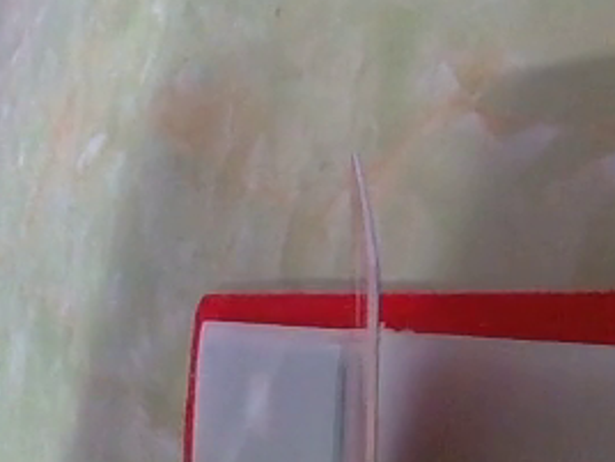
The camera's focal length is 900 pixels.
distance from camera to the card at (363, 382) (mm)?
Roughly 139mm
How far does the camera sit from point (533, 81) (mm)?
Roughly 124mm
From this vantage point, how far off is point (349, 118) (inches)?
Roughly 6.5in
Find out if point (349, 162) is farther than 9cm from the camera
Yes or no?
Yes
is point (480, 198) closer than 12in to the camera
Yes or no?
Yes
